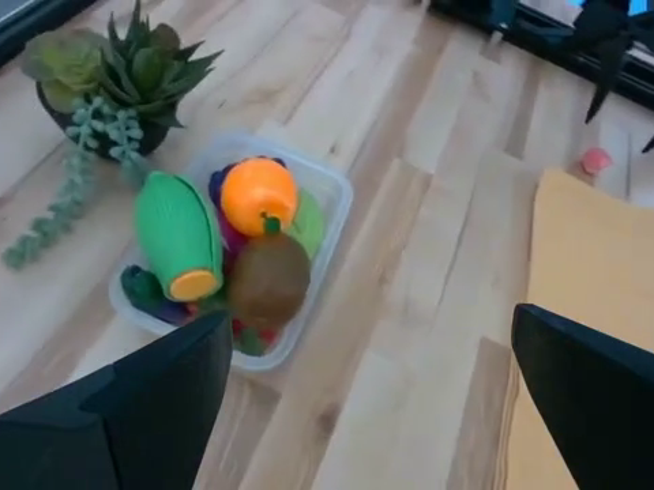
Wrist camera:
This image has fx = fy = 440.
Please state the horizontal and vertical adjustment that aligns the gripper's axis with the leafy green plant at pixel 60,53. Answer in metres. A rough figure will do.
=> The alignment correction needed for the leafy green plant at pixel 60,53 in the gripper's frame is 0.21 metres to the left and 0.08 metres up.
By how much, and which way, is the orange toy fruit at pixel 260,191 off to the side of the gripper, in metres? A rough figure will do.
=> Just about 0.06 metres to the left.
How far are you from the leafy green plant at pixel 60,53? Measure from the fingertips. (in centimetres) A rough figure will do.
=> The leafy green plant at pixel 60,53 is 33 centimetres away.
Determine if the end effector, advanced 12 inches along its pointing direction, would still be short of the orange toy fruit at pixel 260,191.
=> no
